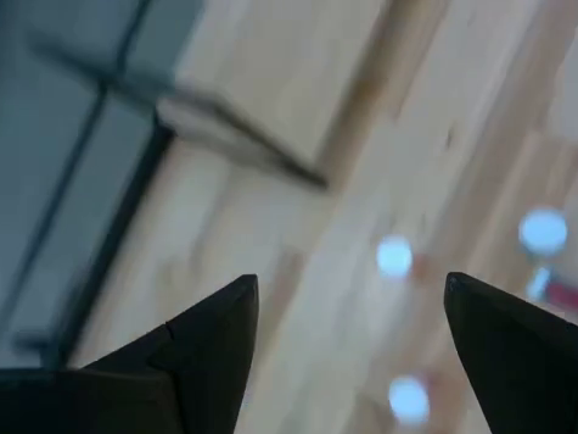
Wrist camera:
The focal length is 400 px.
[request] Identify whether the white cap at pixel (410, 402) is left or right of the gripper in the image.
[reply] Right.
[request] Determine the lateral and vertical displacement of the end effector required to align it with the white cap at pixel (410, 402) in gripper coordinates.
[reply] Right by 5.4 cm and down by 14.9 cm.
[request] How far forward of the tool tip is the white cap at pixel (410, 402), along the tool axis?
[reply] Approx. 11.1 cm.
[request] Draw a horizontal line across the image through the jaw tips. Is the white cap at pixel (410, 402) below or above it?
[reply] Below.
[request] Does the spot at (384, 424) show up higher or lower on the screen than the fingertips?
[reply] Lower.
